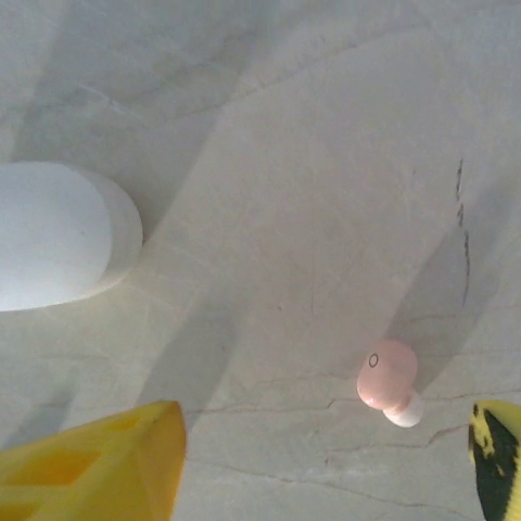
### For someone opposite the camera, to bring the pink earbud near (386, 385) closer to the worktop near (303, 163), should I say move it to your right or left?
Right

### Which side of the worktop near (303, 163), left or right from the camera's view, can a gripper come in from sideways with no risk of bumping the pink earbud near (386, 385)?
Left

